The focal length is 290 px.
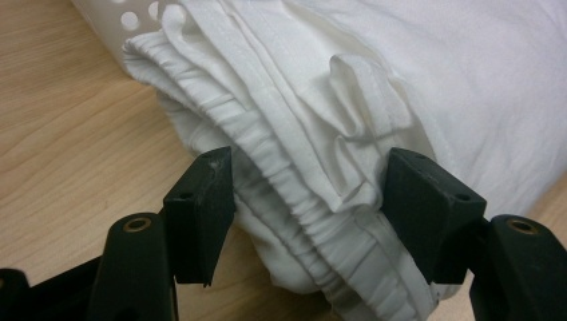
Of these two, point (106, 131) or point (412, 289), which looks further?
point (106, 131)

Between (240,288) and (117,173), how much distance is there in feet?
0.28

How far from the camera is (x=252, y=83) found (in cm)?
9.3

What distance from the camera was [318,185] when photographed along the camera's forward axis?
8.9 centimetres

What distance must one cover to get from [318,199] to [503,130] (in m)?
0.09

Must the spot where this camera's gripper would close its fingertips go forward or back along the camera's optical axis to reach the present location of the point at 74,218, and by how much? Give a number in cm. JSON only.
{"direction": "forward", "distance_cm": 2.3}

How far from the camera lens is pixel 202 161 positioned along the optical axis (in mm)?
88

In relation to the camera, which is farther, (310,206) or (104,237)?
(104,237)

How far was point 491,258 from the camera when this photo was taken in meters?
0.06

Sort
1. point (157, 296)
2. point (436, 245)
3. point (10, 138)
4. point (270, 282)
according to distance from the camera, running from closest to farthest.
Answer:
point (157, 296) → point (436, 245) → point (270, 282) → point (10, 138)

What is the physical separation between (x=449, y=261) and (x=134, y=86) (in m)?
0.19

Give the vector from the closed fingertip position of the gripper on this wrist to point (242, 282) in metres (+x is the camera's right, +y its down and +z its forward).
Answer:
(-0.028, 0.046, 0.014)

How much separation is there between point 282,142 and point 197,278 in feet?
0.15

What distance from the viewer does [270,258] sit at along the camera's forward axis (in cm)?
9.7

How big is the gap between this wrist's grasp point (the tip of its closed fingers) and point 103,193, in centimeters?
10.4

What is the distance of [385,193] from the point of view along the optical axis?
0.312 ft

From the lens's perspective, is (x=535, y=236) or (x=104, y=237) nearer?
(x=535, y=236)

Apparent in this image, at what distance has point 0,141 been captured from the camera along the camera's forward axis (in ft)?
0.51

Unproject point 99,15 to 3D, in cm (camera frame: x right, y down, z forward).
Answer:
(-10.1, -8.0, 15.8)

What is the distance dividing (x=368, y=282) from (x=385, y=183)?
0.104ft

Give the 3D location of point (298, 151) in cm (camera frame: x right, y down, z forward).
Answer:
(0.5, -0.3, 9.0)

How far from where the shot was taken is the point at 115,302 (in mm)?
48

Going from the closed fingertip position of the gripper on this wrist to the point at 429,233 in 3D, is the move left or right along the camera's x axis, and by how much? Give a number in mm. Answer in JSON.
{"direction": "right", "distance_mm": 28}

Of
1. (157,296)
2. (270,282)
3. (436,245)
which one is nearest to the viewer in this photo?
(157,296)

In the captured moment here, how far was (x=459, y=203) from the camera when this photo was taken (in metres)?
0.07

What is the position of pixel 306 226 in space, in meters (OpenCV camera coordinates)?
(0.007, 0.020, 0.090)

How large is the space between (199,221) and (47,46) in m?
0.21
